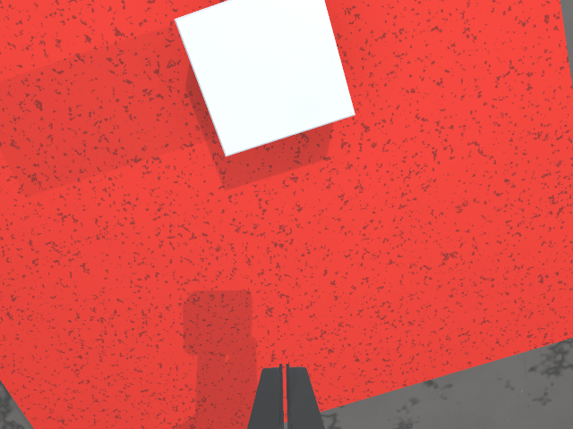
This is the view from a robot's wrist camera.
distance from camera to the spot at pixel <555, 334>, in m? Digits only.
0.289
Please tell me the depth of the block at <266, 69> as seen from the camera. (in m) Digits only.
0.182
Give the depth of the spot at pixel <235, 42> relative to the camera. (in m) Digits only.
0.178
Say the depth of the spot at pixel <29, 407>. (in m) Digits only.
0.299
